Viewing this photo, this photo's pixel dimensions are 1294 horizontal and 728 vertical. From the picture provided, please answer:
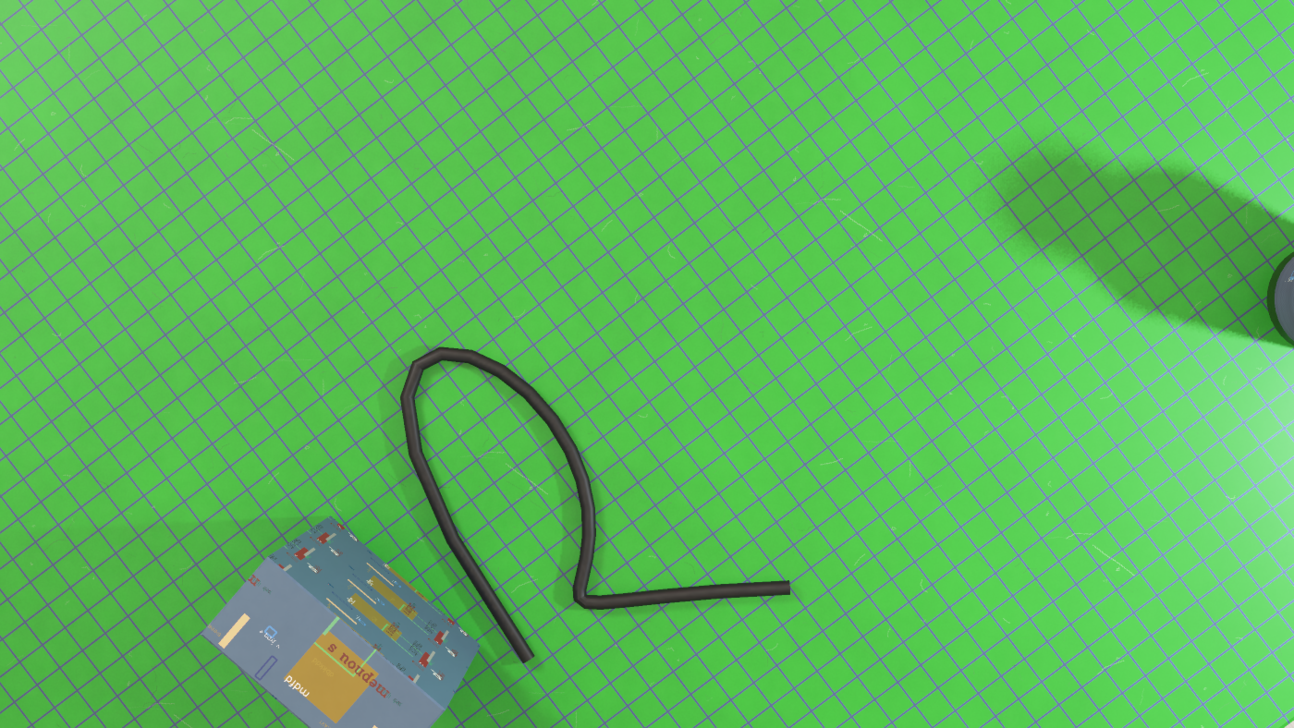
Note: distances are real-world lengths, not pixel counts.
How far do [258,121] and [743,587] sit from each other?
30.0 centimetres

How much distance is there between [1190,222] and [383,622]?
1.320 ft

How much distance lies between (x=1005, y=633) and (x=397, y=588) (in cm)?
27.1

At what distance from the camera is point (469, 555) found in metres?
1.143

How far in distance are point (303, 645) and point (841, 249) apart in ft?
1.048

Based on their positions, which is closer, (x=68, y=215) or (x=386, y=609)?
(x=386, y=609)

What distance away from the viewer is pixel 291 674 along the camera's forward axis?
0.969 metres

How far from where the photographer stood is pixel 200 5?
1.143 m

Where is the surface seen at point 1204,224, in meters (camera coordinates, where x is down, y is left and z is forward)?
(-0.062, -0.248, 1.141)

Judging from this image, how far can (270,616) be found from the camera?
969mm

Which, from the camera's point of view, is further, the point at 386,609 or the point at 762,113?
the point at 762,113

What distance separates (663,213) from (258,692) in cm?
28.1

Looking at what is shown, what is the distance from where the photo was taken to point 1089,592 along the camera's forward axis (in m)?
1.146

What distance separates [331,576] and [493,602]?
13.1cm

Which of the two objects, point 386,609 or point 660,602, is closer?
point 386,609

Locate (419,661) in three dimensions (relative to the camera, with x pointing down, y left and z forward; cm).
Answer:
(11.7, 9.0, 101.2)

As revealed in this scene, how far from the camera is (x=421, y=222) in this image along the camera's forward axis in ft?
3.755

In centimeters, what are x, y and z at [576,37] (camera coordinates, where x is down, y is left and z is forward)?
(-14.6, 3.2, 114.2)

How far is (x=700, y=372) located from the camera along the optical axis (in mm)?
1145

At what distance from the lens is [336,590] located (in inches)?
39.79

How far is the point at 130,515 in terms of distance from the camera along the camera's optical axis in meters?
1.149
